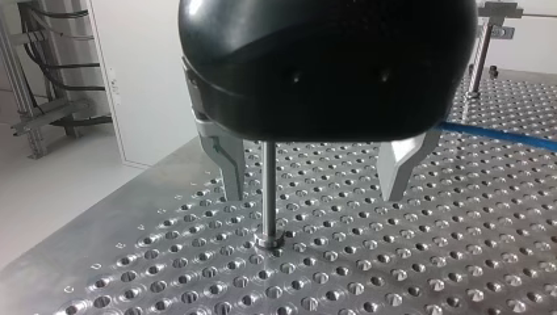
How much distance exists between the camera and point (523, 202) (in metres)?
0.296

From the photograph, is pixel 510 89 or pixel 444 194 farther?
pixel 510 89

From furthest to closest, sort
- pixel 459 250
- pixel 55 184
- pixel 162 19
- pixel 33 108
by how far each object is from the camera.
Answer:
pixel 33 108 > pixel 55 184 > pixel 162 19 > pixel 459 250

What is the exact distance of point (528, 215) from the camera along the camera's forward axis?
11.09 inches

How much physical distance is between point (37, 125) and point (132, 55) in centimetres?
62.8

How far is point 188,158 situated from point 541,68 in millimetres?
951

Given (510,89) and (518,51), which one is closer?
(510,89)

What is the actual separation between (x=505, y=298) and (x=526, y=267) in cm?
3.4

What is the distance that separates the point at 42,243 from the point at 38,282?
0.037 metres

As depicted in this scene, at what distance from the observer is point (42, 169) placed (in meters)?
1.706

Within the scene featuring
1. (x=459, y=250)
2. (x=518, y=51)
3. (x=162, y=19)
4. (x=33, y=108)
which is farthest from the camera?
(x=33, y=108)

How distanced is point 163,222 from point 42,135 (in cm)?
184.6

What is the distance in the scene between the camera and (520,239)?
259mm

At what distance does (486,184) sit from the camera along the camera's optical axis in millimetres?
323

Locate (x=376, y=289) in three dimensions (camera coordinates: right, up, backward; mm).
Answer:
(51, -66, -220)

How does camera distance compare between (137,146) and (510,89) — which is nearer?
(510,89)

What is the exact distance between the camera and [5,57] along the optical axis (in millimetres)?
1587

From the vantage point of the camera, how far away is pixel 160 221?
0.274 meters

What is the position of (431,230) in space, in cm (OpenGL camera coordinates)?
(9.9, -4.0, -26.7)

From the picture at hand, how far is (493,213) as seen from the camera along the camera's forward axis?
0.285 meters

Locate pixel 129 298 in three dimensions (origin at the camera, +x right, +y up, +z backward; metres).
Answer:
(-0.082, -0.068, -0.213)

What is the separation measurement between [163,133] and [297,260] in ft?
4.728

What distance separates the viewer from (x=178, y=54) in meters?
1.379
